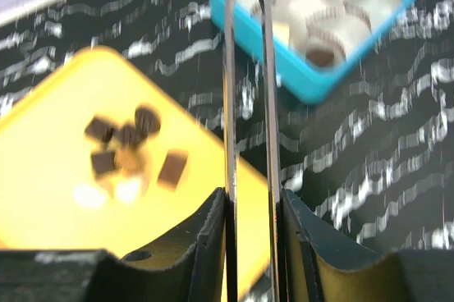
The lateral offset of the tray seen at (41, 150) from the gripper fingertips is 227 millimetres left.
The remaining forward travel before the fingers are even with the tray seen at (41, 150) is 141 millimetres.
